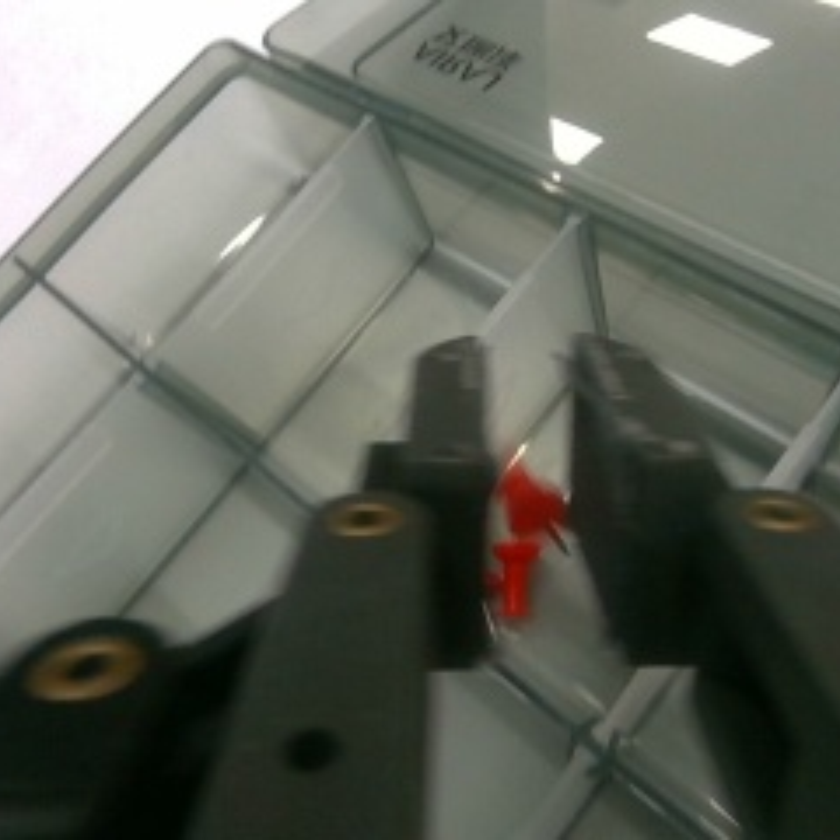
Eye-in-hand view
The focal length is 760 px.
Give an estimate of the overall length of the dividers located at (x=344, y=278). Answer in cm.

5.8 centimeters

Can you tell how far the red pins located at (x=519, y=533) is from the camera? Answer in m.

0.143 meters

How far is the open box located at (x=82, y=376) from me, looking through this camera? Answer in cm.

17.9 centimeters

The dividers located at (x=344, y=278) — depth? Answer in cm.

16.0 centimeters

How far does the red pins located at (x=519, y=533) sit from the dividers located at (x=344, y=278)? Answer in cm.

6.5 centimeters

